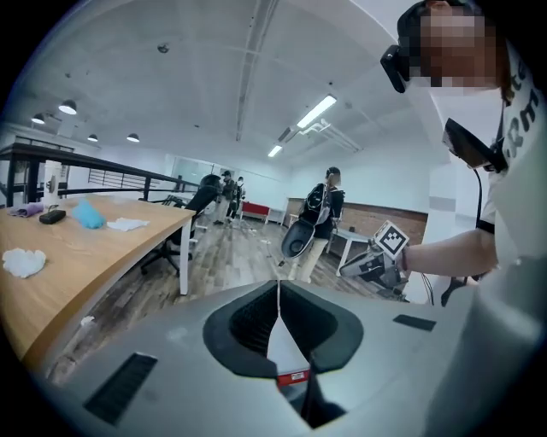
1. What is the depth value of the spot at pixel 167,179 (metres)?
1.70 metres
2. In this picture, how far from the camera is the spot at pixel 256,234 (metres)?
3.59 metres
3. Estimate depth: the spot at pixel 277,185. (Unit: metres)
5.71 metres
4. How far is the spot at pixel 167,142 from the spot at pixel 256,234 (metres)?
5.37 metres
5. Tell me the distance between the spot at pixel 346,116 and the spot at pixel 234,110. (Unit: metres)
3.11 metres
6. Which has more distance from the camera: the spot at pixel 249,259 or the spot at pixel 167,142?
the spot at pixel 167,142
